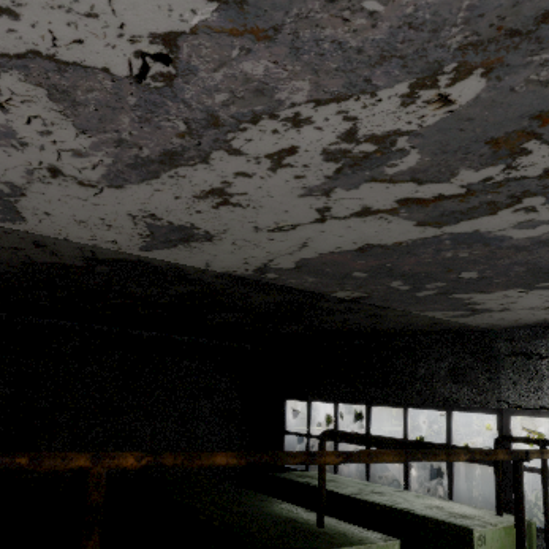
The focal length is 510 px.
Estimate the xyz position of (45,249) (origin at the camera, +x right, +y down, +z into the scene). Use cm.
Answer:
(-332, -36, 699)

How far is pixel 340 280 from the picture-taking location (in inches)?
323

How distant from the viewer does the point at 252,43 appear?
2.81m

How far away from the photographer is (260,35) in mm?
2754

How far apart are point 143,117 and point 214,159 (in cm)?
76

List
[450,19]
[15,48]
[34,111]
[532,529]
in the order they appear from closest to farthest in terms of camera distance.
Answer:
[450,19] → [15,48] → [34,111] → [532,529]

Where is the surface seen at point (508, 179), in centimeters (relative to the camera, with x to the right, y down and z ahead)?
(190, -77, 444)

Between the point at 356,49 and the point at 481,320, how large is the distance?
9524 millimetres

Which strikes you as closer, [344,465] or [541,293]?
[541,293]

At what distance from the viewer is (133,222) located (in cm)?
574

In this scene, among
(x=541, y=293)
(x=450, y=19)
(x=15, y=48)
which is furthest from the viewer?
(x=541, y=293)

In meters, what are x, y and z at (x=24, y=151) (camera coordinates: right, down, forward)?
(-2.10, -1.02, 4.07)

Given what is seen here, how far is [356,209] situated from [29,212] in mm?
3608

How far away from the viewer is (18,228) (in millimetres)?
6100

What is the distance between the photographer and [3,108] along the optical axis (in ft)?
11.3

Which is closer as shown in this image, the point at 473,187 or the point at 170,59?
the point at 170,59

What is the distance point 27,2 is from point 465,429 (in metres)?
23.6

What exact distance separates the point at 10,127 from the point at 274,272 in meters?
4.73

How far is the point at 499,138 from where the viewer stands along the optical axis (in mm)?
3785

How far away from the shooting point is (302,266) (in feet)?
24.4

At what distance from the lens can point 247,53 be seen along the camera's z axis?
114 inches

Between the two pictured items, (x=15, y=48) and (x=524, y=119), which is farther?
(x=524, y=119)

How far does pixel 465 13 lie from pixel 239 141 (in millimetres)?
1750
